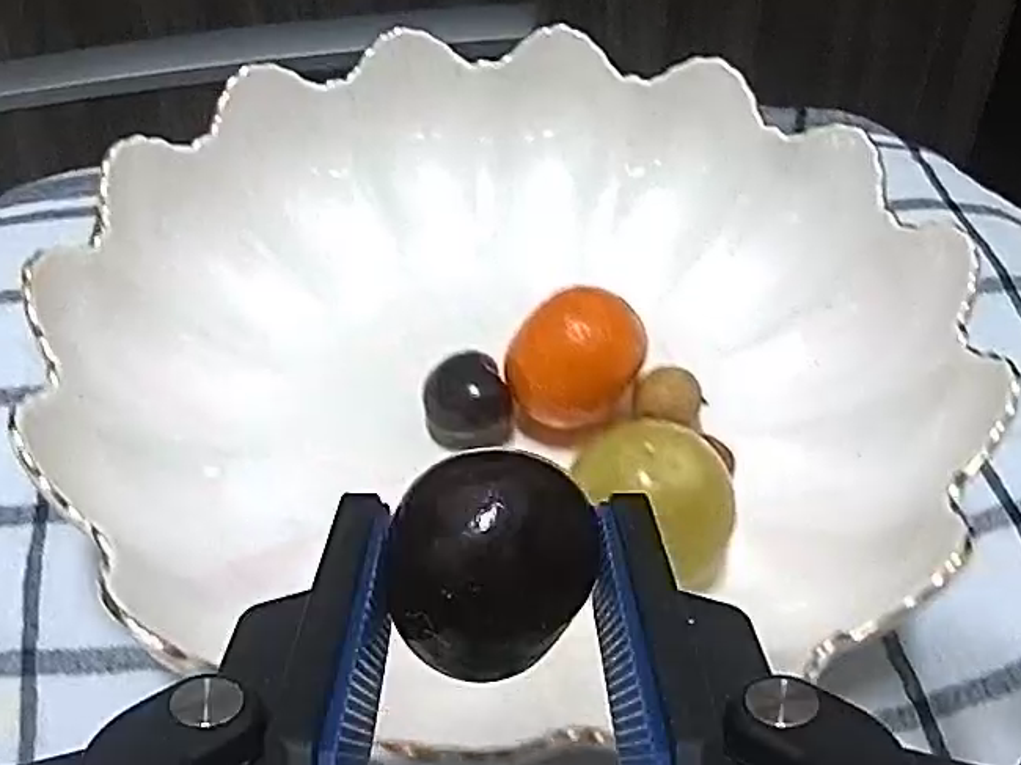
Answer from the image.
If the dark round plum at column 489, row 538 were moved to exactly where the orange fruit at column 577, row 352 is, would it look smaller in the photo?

yes

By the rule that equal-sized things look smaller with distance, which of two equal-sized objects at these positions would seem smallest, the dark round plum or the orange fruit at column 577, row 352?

the orange fruit

